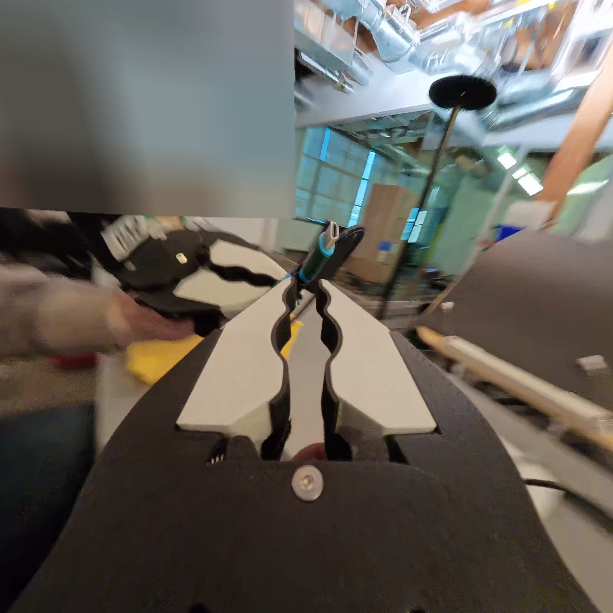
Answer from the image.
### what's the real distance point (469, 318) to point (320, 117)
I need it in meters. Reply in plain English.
Going straight from point (469, 318) to point (320, 117) covers 4.995 m.

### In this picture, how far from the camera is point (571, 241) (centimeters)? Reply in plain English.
In this image, the depth of point (571, 241) is roughly 54.9 cm.

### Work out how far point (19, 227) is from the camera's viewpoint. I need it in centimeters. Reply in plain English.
Seen from the camera, point (19, 227) lies at a depth of 147.5 cm.

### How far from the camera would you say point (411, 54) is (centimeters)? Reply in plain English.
The camera is separated from point (411, 54) by 276.0 cm.

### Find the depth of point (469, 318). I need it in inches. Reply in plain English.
The distance between the lens and point (469, 318) is 18.3 in.

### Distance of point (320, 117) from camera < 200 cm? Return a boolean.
False

